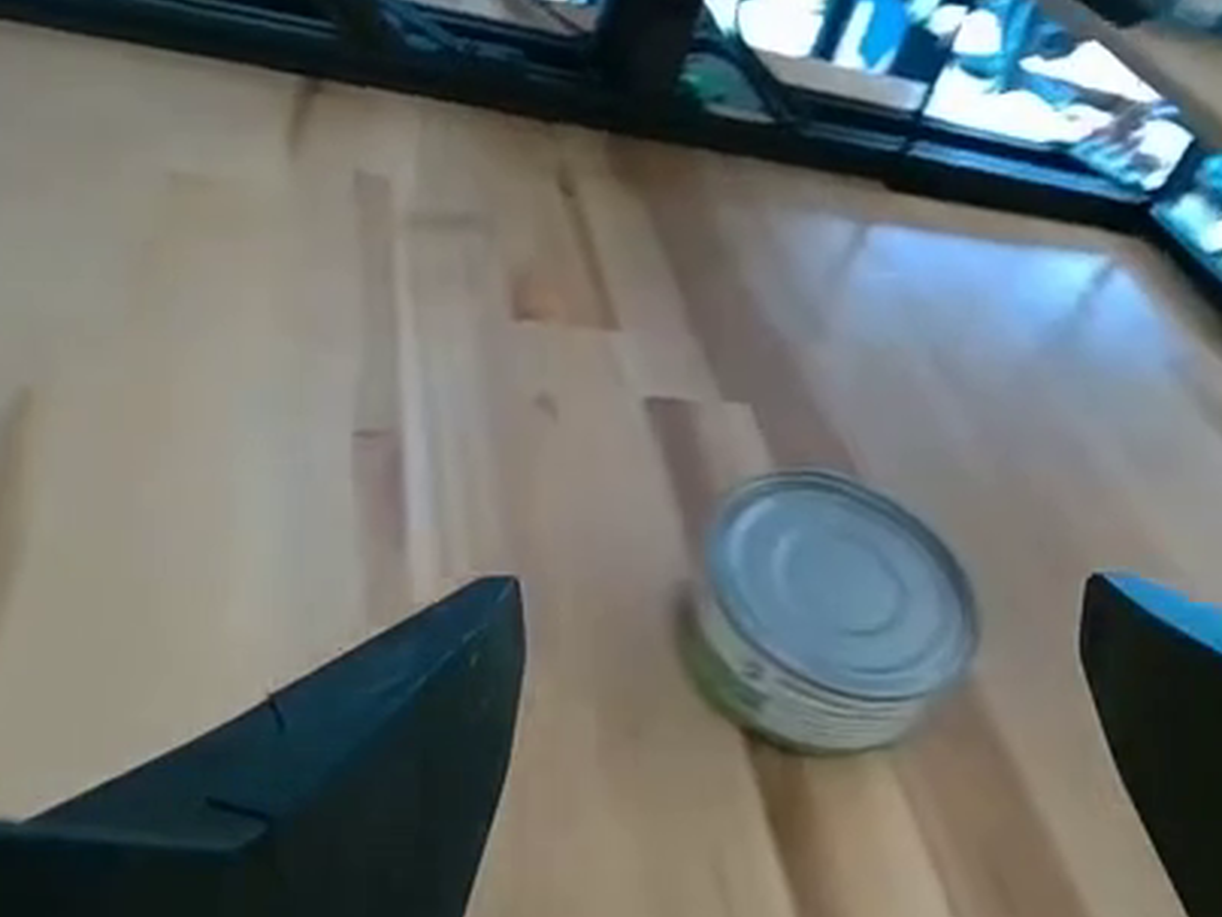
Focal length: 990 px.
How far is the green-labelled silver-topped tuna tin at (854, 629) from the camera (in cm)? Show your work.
Actual size ~ 7.9 cm
Edges: (703, 560), (961, 679)
Size in the image = sqrt((961 - 703)**2 + (679 - 560)**2) = 284 px
Distance = focal length * actual size / size in the image = 990 * 7.9 / 284 = 27.5 cm
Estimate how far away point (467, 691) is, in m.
0.087
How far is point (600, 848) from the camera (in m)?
0.239
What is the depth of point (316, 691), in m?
0.076
